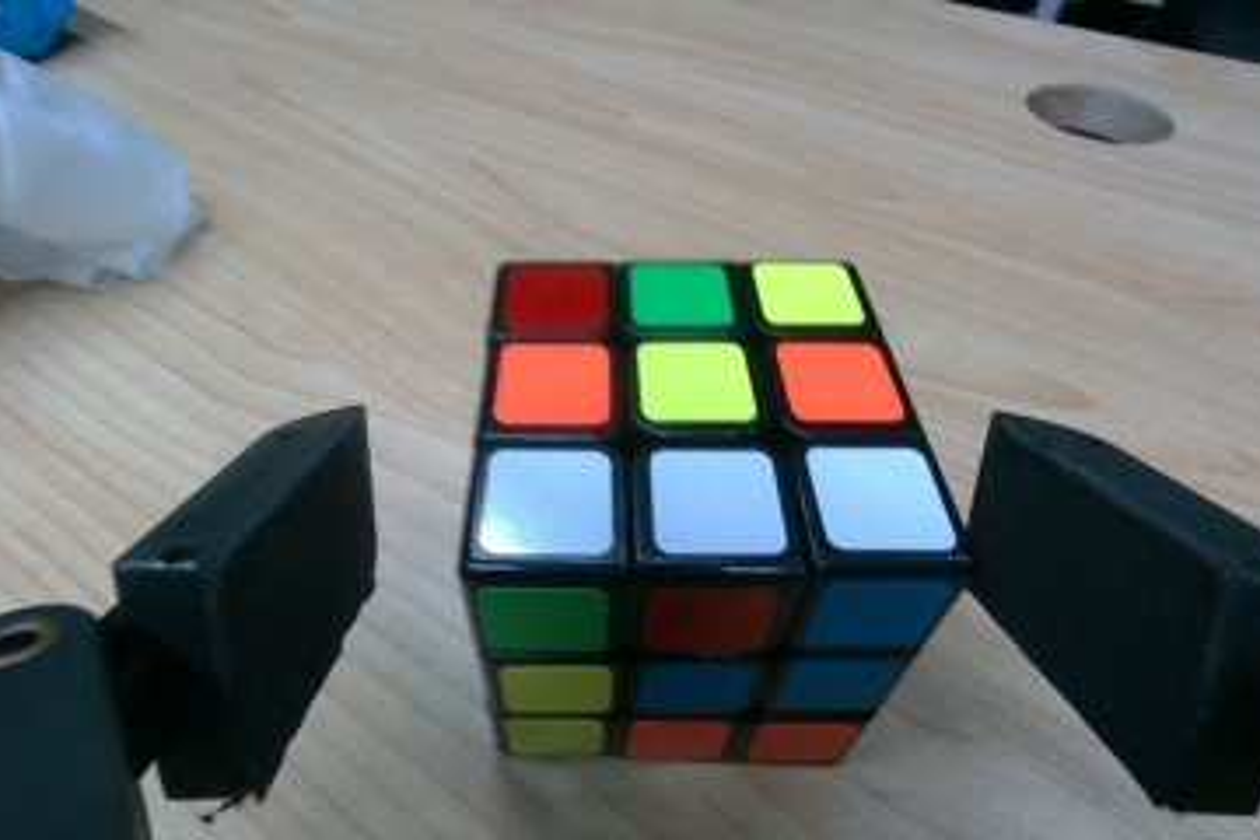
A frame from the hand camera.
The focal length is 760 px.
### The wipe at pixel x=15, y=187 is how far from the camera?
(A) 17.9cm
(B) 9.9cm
A

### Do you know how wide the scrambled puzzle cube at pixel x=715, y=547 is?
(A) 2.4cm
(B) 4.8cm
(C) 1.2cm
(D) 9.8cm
B

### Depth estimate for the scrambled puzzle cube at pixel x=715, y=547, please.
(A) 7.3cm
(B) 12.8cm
A

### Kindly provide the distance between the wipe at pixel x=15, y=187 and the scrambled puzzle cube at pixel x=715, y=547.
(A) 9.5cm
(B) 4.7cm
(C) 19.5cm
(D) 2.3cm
C

